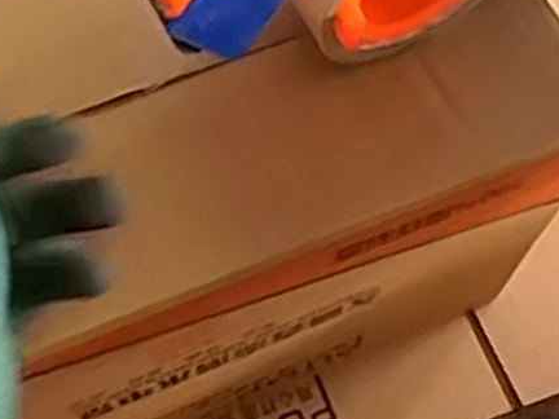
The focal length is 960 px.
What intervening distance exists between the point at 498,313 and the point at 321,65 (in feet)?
0.855

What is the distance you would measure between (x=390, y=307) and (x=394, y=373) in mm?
62

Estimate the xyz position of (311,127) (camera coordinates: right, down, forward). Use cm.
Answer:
(1.2, -3.3, 38.0)

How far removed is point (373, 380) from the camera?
1.866ft

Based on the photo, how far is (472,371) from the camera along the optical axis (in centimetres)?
57.3

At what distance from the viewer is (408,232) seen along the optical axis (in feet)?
1.287

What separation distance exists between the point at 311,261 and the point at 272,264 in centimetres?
1.7

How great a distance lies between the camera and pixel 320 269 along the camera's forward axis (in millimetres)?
385

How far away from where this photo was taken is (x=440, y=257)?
1.705 ft

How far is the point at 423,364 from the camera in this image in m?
0.574

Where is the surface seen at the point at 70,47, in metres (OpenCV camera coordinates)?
(-0.086, -0.067, 0.387)

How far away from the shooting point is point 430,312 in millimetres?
539

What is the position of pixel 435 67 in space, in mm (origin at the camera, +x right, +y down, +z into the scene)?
(63, -58, 394)

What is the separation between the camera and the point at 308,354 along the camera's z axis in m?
0.527

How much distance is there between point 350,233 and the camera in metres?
0.384

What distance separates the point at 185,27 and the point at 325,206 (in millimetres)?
108
